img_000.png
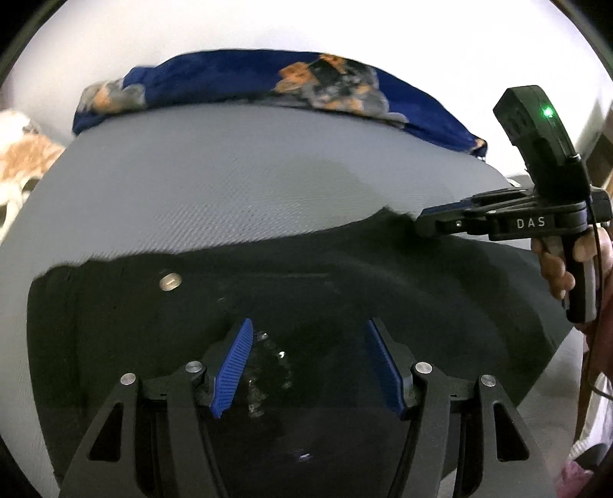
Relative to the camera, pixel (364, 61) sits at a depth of 15.0 in.
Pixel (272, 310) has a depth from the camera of 5.6 in.
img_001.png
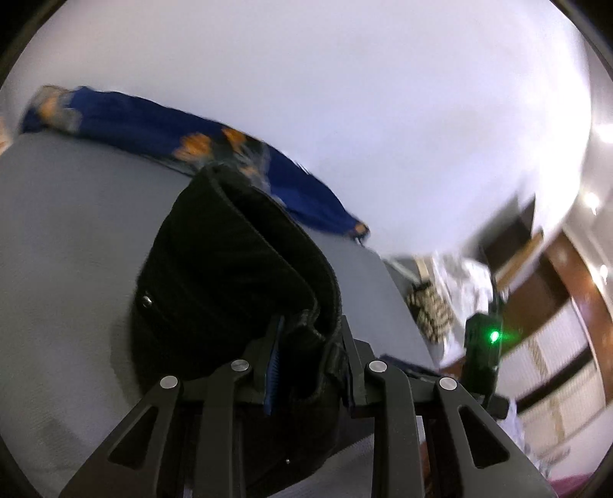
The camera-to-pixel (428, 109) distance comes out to 21.0 in.
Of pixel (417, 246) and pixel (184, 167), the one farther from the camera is pixel (417, 246).
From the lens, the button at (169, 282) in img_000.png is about 5.1 in away.
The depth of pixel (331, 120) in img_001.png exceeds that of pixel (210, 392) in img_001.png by 18.5 in.
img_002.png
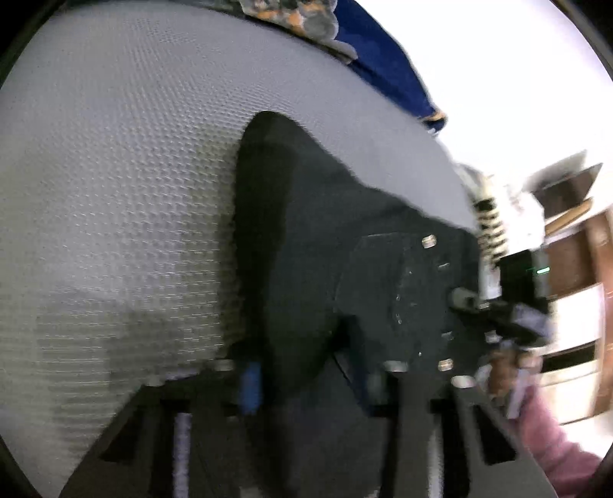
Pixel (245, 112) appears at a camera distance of 6.1 in.
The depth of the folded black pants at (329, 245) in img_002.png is 5.0 in.
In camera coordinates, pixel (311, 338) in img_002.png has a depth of 4.4 in.
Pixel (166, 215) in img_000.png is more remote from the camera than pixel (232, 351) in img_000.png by 3.8 in.
